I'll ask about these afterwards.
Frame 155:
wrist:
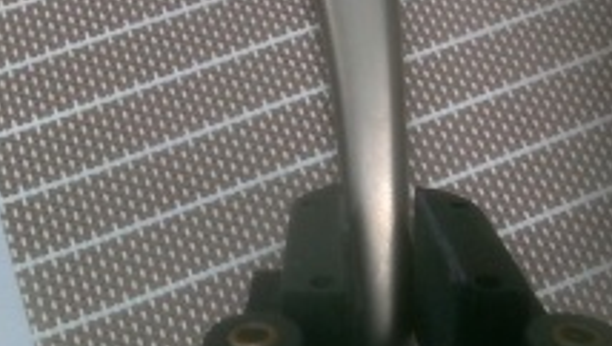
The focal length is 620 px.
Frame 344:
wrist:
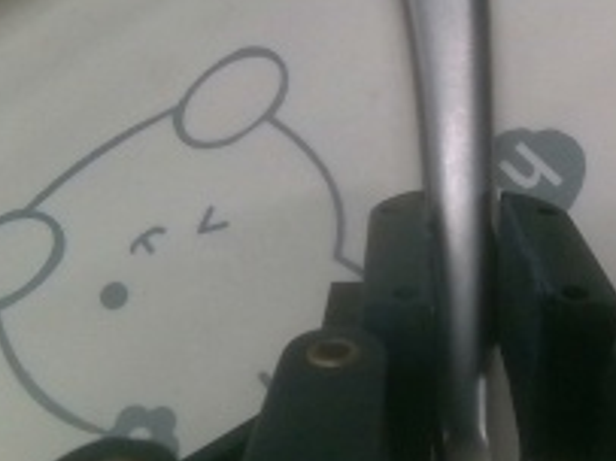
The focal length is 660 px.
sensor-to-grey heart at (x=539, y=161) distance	4 inches
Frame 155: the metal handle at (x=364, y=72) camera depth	4 inches
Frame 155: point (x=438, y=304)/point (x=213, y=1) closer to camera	point (x=438, y=304)
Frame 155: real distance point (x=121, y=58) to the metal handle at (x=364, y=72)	2 inches
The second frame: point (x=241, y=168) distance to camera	5 inches
